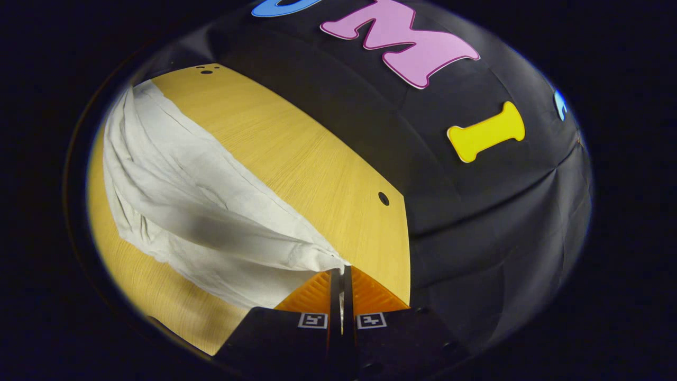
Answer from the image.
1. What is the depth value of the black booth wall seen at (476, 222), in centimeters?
54.8 cm
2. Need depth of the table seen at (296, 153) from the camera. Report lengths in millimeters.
378 mm
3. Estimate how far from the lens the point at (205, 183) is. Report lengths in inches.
7.5 in
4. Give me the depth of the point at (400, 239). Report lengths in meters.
0.473 m
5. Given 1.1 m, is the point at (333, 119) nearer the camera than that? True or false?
true
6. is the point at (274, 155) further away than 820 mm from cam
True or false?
false
